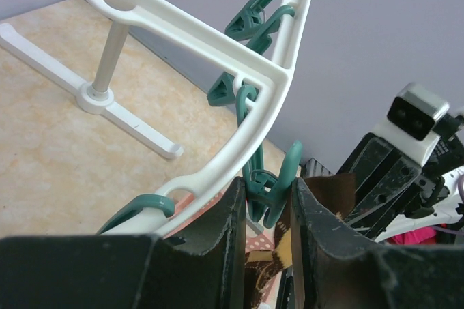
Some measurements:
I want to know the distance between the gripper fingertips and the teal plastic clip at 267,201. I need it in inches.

0.7 inches

